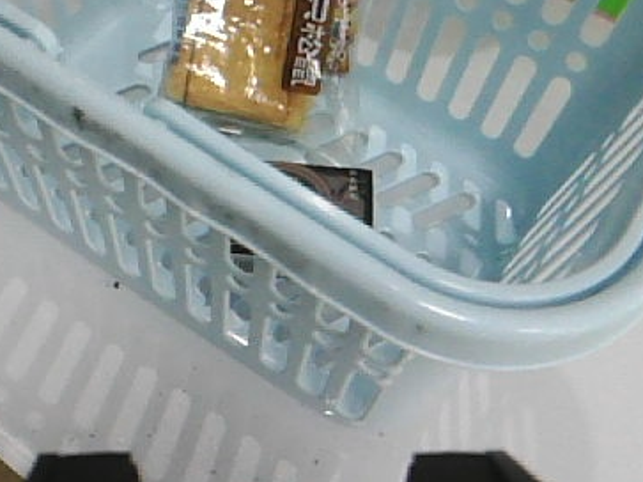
distance camera to pixel (2,178) = 40 centimeters.
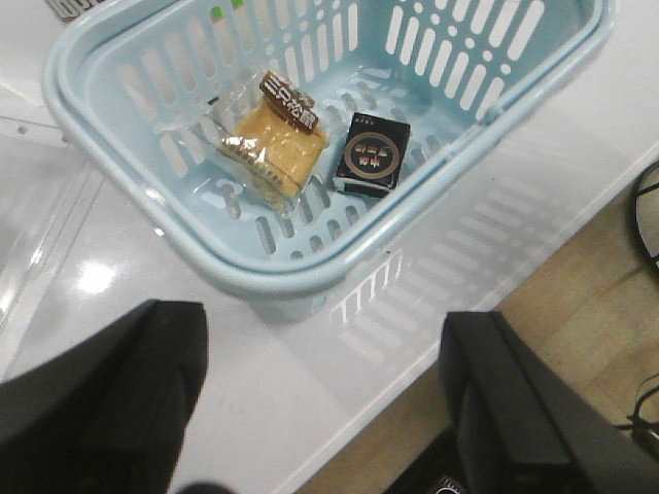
distance camera to pixel (195,34) = 36 centimeters.
